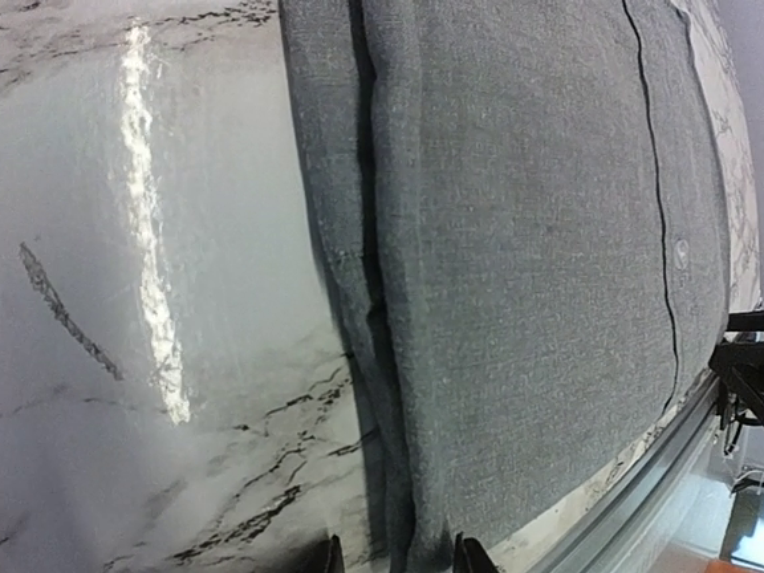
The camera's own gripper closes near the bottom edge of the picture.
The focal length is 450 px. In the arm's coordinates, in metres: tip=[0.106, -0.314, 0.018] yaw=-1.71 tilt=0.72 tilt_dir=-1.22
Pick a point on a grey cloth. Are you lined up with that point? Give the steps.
Grey cloth: at (516, 195)
Going straight down, the gripper lands at: (371, 540)
Gap right in the picture ≈ 0.045 m
Gap up in the picture ≈ 0.084 m
Picture right, in the arm's axes = (cos(yaw), sin(yaw)) = (cos(-1.71), sin(-1.71)) = (-0.139, -0.990)
Picture up, in the arm's axes = (-sin(yaw), cos(yaw)) = (0.990, -0.139)
Move = gap right * picture right + gap up * picture up = 0.045 * (-0.139, -0.990) + 0.084 * (0.990, -0.139) = (0.077, -0.056) m
Target = tip + move = (0.106, -0.314) + (0.077, -0.056) = (0.183, -0.370) m
Length of the move = sqrt(0.077^2 + (-0.056)^2) = 0.095 m
Lined up (within 0.02 m)? 0.095 >= 0.02, so no
